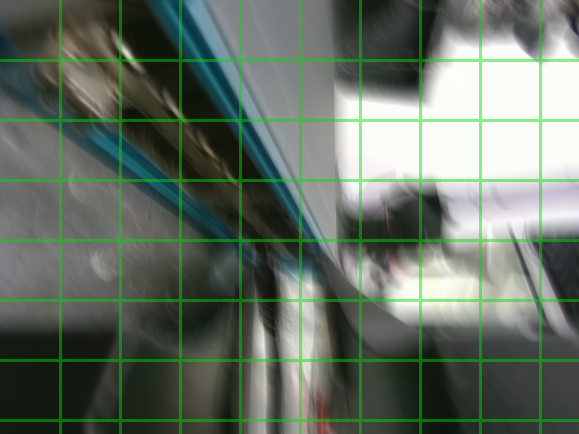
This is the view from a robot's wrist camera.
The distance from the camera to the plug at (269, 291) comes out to 14.0 cm.
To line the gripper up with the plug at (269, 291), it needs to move 0.8 cm left.
